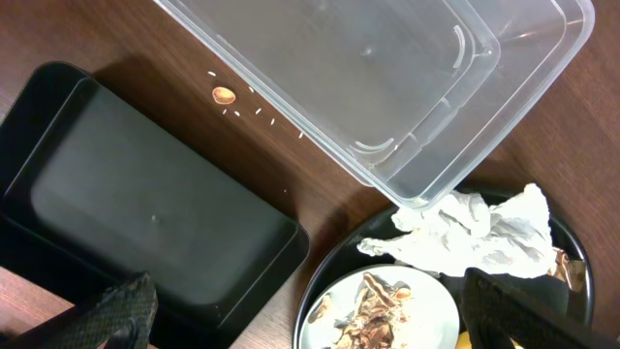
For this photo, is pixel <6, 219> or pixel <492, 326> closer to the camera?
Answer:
Pixel <492, 326>
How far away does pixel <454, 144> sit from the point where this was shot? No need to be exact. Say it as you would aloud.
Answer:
Twenty-six centimetres
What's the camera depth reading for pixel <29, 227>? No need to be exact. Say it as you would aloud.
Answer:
Thirty-one centimetres
